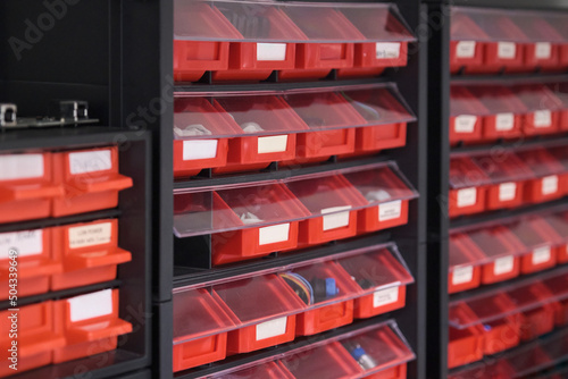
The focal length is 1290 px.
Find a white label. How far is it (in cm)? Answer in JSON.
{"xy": [91, 305], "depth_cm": 147.0}
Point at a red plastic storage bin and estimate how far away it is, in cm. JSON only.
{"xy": [252, 213], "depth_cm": 164.1}
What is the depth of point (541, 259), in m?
2.179
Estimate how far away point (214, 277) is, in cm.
161.7
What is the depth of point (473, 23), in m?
2.005
